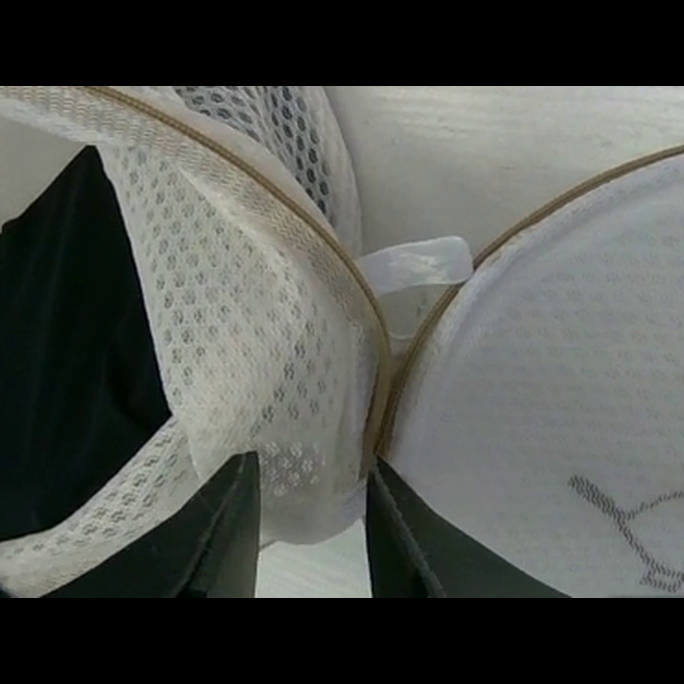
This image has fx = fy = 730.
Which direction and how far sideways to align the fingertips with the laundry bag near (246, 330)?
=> 1.2 cm left.
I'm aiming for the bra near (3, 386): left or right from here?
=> Left.
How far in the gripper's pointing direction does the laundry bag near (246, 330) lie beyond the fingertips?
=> 1.6 cm.
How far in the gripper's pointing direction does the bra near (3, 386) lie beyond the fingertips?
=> 4.0 cm.
